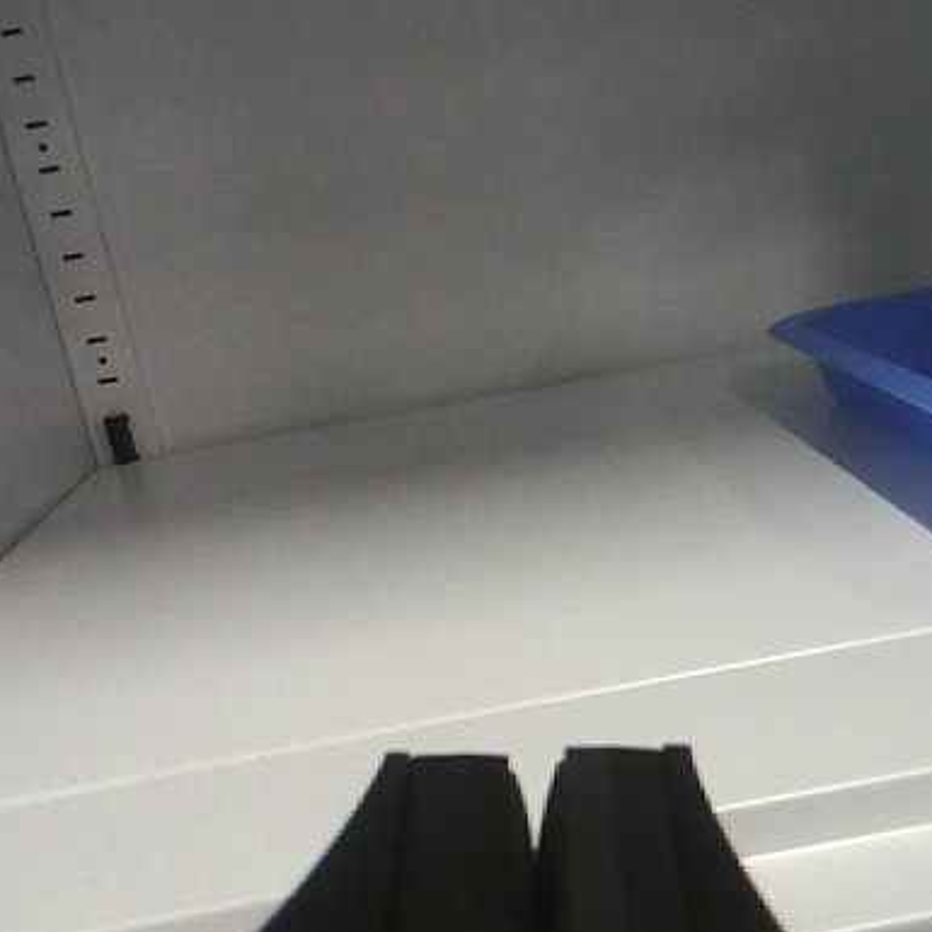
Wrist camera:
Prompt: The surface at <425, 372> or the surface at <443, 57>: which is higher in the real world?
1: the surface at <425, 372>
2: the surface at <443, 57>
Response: 2

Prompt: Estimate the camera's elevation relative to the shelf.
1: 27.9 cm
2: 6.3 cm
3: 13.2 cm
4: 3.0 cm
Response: 3

